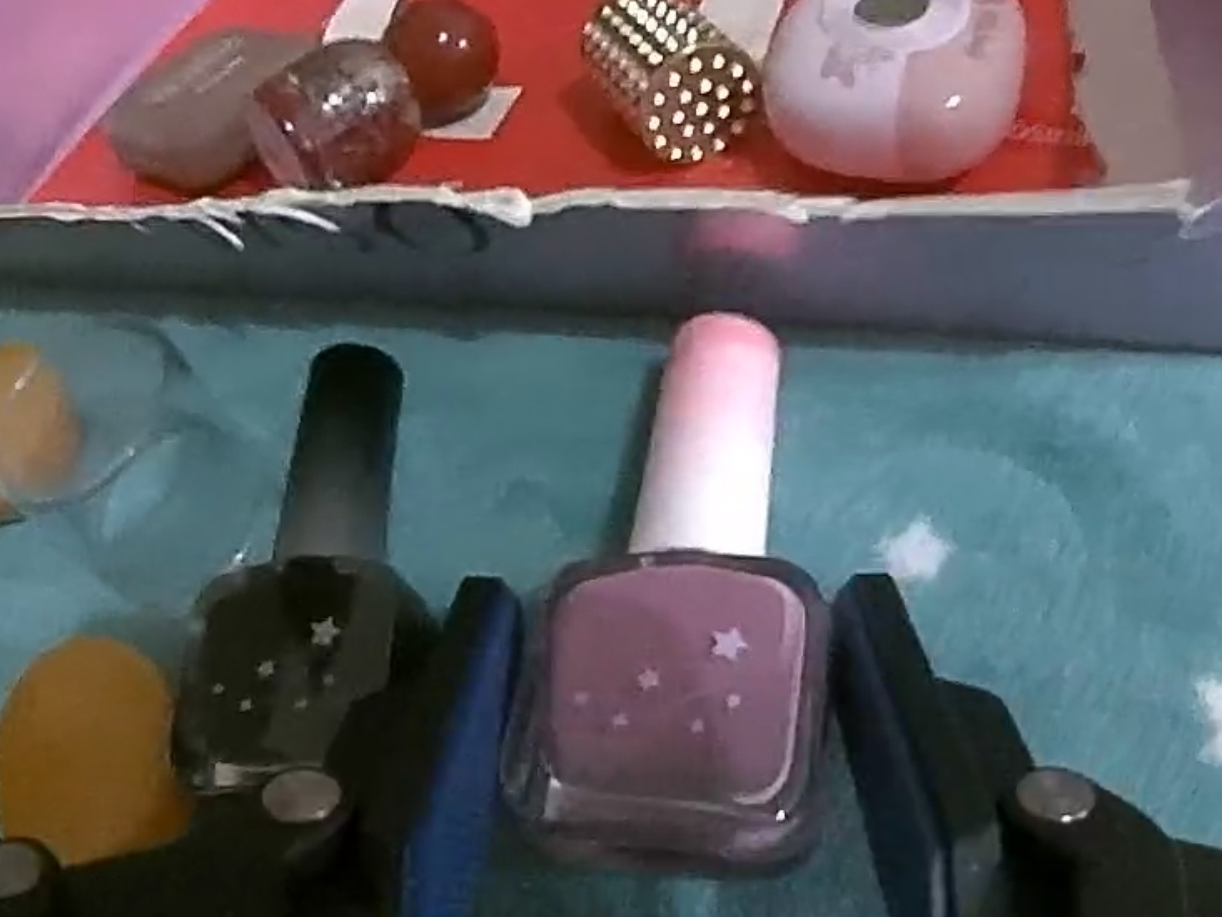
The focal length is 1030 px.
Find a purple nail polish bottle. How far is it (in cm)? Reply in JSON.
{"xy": [665, 744], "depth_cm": 10.3}
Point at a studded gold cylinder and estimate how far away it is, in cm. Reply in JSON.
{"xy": [683, 87], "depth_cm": 18.3}
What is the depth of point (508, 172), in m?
0.205
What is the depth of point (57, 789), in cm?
11.8
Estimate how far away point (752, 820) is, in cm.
9.8
